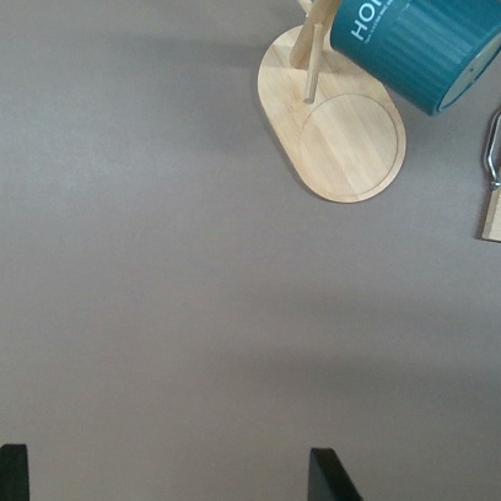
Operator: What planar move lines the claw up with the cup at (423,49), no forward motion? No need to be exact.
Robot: 16cm to the right; 21cm up
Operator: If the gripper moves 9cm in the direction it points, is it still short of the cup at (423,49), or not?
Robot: yes
